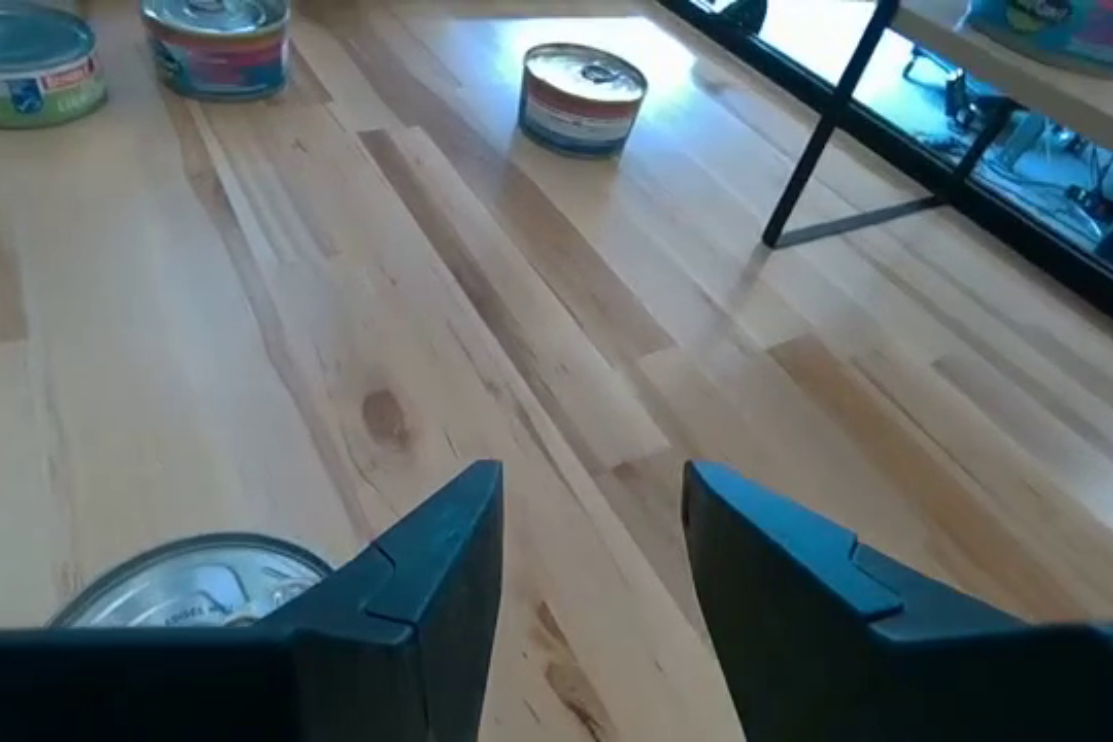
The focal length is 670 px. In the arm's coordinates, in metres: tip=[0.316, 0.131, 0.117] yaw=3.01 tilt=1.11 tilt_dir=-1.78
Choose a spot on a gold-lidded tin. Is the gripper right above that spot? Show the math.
Gold-lidded tin: at (219, 40)
Where the gripper would land: (508, 724)
Error right in the image ≈ -0.188 m
Error up in the image ≈ 0.346 m
Image right, in the arm's axes = (cos(yaw), sin(yaw)) = (cos(3.01), sin(3.01)) = (-0.991, 0.131)
Image up, in the arm's axes = (-sin(yaw), cos(yaw)) = (-0.131, -0.991)
Move = error right × image right + error up × image up = -0.188 × (-0.991, 0.131) + 0.346 × (-0.131, -0.991) = (0.141, -0.368) m
New position = tip + move = (0.316, 0.131) + (0.141, -0.368) = (0.457, -0.237) m
Length of the move = √(0.141² + (-0.368)²) = 0.394 m
Lined up (within 0.02 m)? 0.394 ≥ 0.02, so no
